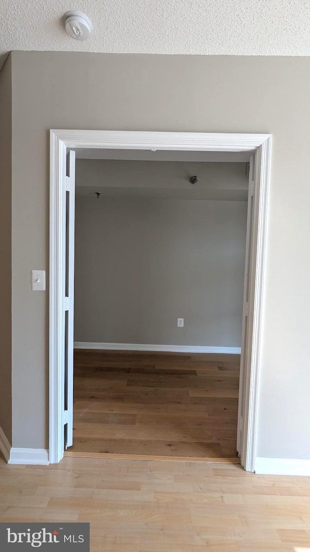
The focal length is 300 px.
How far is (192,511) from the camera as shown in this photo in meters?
1.68

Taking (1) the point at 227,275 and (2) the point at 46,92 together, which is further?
(1) the point at 227,275

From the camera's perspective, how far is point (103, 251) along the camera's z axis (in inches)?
171

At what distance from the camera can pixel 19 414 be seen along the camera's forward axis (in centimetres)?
203

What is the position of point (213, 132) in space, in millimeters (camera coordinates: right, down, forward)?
(366, -898, 1910)

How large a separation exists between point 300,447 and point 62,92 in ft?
9.07

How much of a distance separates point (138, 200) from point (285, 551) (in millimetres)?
3781

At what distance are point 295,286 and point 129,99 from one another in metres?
1.59

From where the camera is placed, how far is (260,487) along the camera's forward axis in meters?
1.89

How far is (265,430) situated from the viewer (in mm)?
2020

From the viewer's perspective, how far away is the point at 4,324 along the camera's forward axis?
2.12 metres

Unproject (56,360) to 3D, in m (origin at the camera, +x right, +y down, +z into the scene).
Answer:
(-0.64, 0.55, 2.00)

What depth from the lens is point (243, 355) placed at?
2.11 meters

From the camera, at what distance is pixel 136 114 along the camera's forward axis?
192cm

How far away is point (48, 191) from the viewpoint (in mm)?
1940

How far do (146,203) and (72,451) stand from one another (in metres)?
3.12

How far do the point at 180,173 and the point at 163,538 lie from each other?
321 centimetres

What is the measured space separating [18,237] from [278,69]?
195cm

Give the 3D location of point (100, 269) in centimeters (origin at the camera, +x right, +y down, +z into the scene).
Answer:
(-79, -9, 436)

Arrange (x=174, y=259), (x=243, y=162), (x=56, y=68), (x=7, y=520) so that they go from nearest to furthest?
1. (x=7, y=520)
2. (x=56, y=68)
3. (x=243, y=162)
4. (x=174, y=259)

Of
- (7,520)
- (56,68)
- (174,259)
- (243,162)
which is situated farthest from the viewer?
(174,259)

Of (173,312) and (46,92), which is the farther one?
(173,312)

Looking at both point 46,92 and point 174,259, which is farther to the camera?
point 174,259
